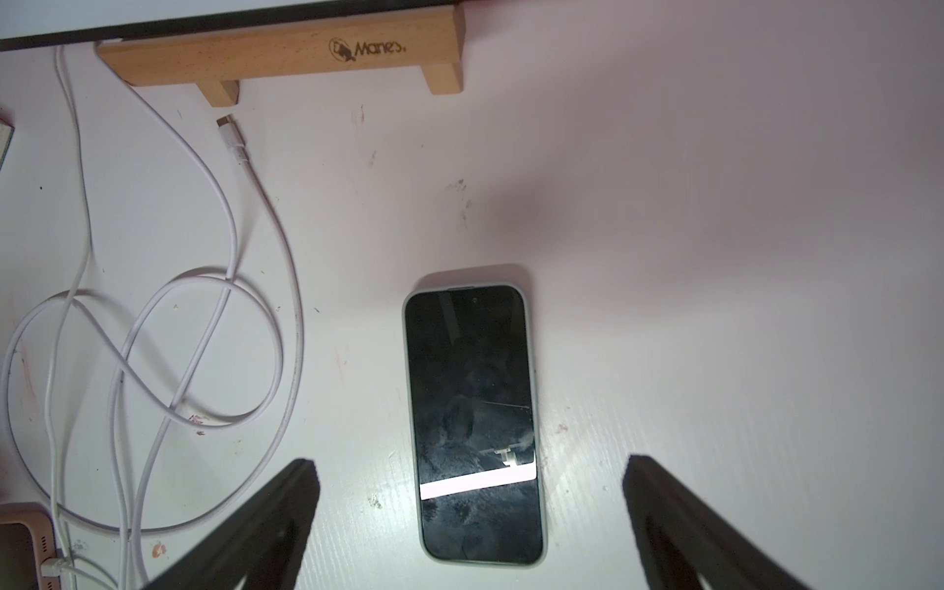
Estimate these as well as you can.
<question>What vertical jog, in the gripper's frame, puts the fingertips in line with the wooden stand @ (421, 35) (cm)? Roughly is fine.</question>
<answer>up by 12 cm</answer>
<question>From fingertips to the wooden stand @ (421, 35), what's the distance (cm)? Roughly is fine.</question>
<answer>17 cm</answer>
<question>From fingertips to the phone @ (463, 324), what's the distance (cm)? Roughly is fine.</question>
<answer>10 cm</answer>
